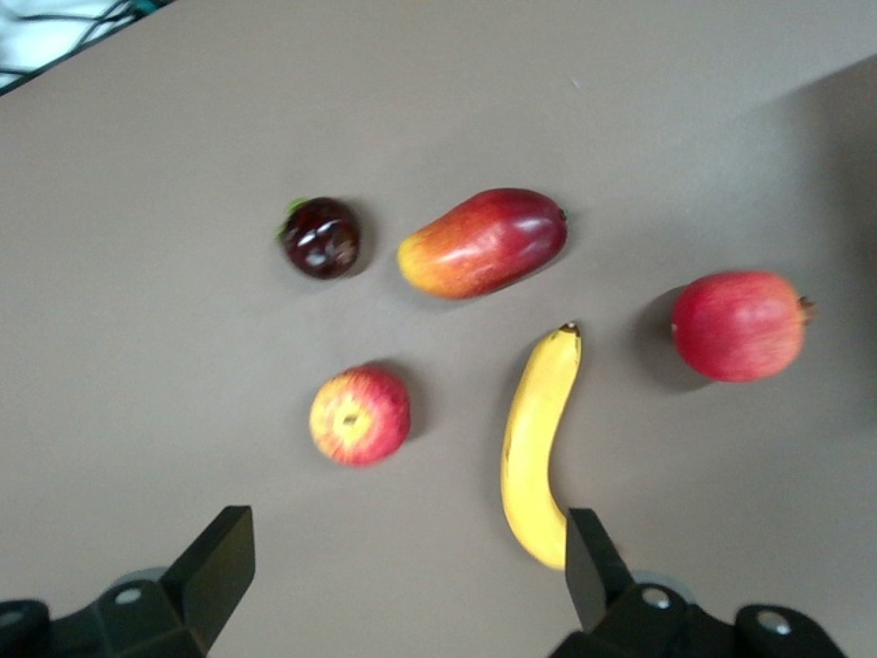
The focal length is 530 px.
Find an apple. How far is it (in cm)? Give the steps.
Pixel: (361, 416)
Edges: (308, 425), (408, 408)
Size in the image = √((408 - 308)² + (425 - 408)²) = 101 px
Actual size ≈ 7.3 cm
Distance from the camera = focal length × actual size / size in the image = 530 × 7.3 / 101 = 38.3 cm
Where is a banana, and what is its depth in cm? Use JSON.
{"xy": [539, 447], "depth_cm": 38.9}
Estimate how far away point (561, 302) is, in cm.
41.2
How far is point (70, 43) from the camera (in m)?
0.446
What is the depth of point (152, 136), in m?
0.441
